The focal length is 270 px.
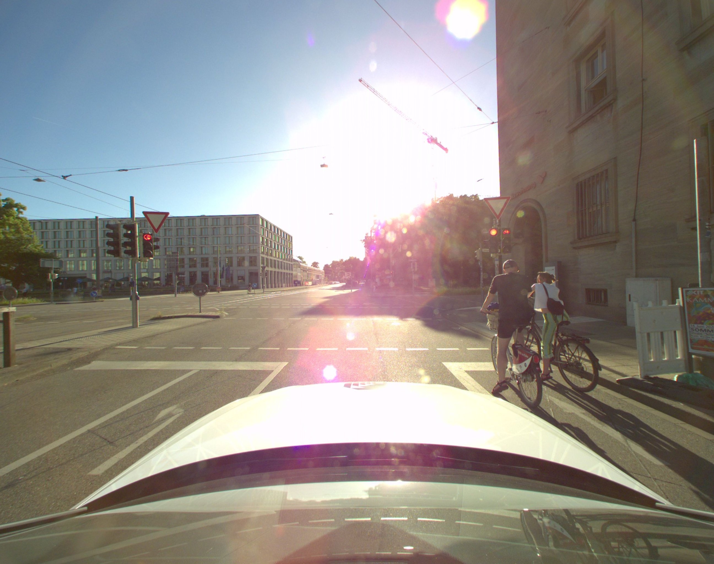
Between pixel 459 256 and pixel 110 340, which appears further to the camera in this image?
pixel 459 256

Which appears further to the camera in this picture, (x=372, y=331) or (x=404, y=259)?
(x=404, y=259)

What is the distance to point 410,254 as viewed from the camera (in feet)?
142

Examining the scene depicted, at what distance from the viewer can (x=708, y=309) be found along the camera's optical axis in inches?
136

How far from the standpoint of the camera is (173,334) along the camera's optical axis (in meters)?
8.11

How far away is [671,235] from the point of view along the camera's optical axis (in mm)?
6444

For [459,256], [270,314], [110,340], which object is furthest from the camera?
[459,256]

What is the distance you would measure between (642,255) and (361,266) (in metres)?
70.6

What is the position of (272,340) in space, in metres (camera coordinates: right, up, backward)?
(-2.43, -1.60, -7.22)

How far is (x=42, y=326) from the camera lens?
10575mm

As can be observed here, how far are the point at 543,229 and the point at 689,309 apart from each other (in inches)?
331

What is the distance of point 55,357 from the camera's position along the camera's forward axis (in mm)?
5482

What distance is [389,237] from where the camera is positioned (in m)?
47.0

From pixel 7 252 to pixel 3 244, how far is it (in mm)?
1307

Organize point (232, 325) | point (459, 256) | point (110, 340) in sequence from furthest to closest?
point (459, 256) → point (232, 325) → point (110, 340)

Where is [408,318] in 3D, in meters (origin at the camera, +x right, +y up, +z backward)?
(1.97, -1.61, -11.32)

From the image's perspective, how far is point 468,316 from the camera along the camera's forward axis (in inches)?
443

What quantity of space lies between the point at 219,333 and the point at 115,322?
6.84 metres

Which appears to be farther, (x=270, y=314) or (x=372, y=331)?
(x=270, y=314)

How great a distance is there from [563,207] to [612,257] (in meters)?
2.74

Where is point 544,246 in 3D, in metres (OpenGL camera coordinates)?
(7.50, 1.39, -10.99)

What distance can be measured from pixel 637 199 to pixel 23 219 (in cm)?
7078

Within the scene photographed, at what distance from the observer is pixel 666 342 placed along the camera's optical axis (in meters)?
3.68
